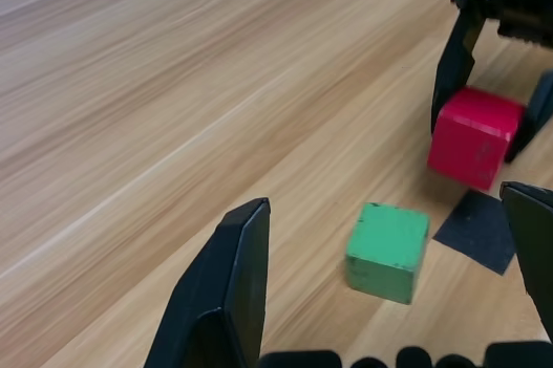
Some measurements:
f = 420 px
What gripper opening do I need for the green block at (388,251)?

Edge to edge, the green block at (388,251) spans 4.2cm.

